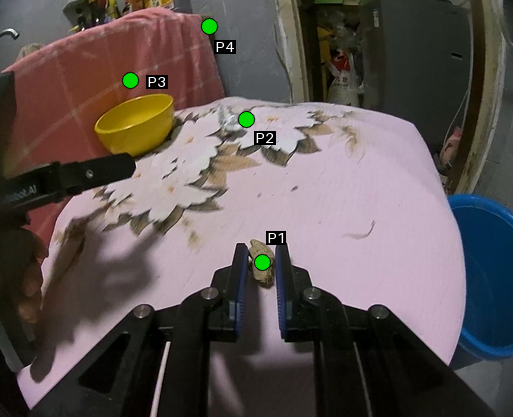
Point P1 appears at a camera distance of 12.2 centimetres.
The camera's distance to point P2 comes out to 26.8 centimetres.
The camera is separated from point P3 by 31.6 centimetres.
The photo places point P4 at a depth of 50.5 centimetres.
